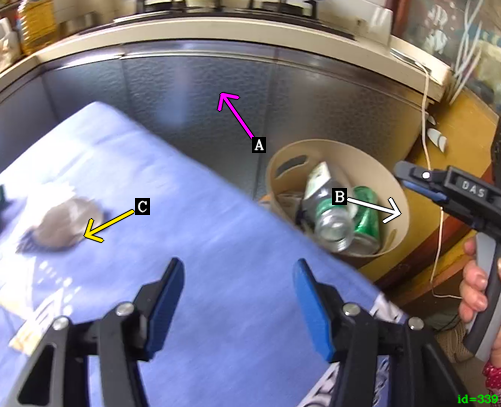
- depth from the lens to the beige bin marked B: 0.298 metres.
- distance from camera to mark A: 0.491 metres.
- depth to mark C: 0.161 metres.
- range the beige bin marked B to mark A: 0.435 metres.
